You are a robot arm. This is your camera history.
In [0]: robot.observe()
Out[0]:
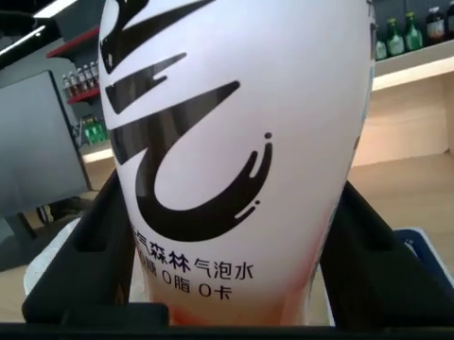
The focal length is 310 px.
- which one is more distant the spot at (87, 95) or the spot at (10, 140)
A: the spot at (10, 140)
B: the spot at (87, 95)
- B
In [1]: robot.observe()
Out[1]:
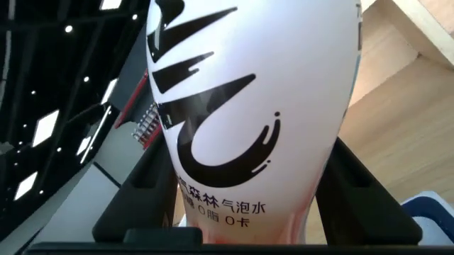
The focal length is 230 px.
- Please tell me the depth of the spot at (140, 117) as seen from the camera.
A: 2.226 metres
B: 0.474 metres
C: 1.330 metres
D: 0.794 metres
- A
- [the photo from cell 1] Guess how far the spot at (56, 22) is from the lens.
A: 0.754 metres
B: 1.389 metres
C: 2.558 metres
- C
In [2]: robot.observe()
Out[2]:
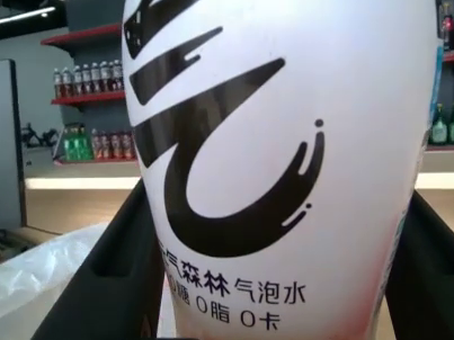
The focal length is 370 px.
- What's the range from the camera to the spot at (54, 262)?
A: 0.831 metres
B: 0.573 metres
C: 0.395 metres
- C
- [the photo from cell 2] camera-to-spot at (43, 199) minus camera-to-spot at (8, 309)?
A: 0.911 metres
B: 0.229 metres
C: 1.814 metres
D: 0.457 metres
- D
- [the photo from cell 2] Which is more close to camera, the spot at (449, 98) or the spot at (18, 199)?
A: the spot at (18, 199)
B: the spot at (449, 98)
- A
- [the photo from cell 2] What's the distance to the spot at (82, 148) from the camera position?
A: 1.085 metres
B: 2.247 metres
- B
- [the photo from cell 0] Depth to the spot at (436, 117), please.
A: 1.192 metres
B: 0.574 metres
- B
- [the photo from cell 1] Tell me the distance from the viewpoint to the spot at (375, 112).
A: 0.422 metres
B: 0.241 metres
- A
